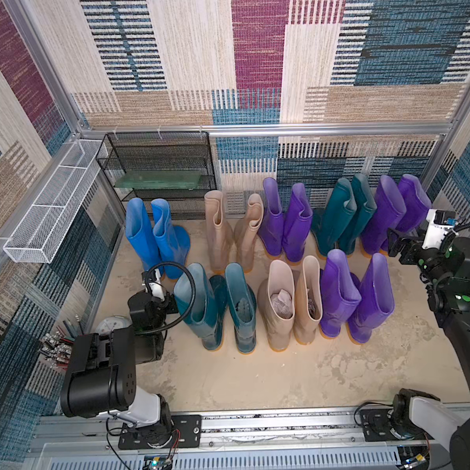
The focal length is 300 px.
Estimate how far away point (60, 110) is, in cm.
87.7
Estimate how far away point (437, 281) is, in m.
0.63
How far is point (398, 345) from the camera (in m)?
0.89
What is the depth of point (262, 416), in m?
0.79
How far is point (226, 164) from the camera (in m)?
1.09
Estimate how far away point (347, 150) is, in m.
1.05
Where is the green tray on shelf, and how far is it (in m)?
(133, 179), 0.997 m
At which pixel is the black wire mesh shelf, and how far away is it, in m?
(178, 168), 1.096 m
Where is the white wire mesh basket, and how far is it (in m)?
(37, 237), 0.712 m
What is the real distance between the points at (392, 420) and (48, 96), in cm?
125.3
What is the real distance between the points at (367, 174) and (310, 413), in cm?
84.5
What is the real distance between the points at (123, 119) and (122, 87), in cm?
10.4
